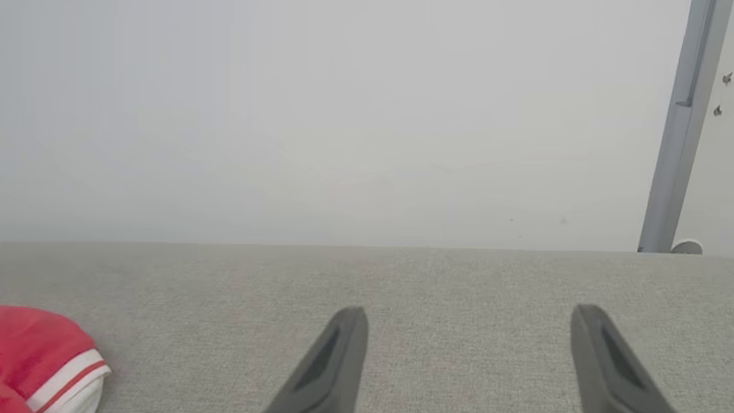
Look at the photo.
> Looking at this photo, what's the depth of the spot at pixel [199, 107]? Tell me briefly.
24.3 inches.
> What's the distance from my viewpoint to the spot at pixel [416, 142]? Tell me briefly.
Looks like 23.3 inches.
> Estimate the distance between the camera and the spot at pixel [575, 219]. Answer in a sentence.
It's about 23.6 inches away.
